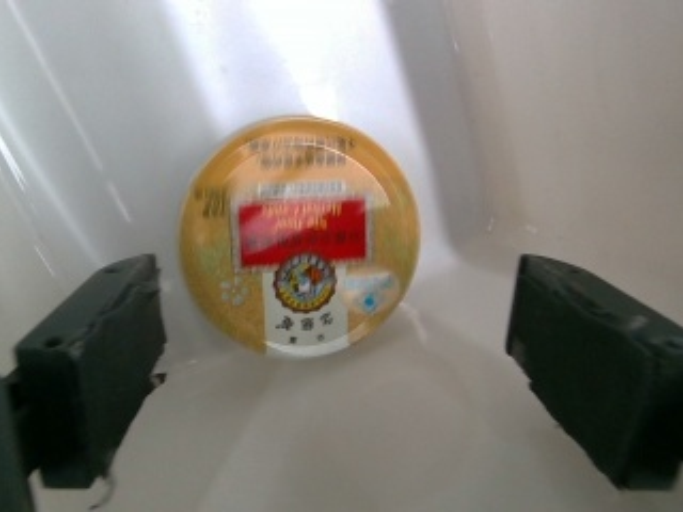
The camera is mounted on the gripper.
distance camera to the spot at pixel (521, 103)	167 mm.
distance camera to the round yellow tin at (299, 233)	130 mm.
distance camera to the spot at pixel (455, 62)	159 mm.
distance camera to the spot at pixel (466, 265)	177 mm.
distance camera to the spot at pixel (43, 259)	143 mm.
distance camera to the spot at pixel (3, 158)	132 mm.
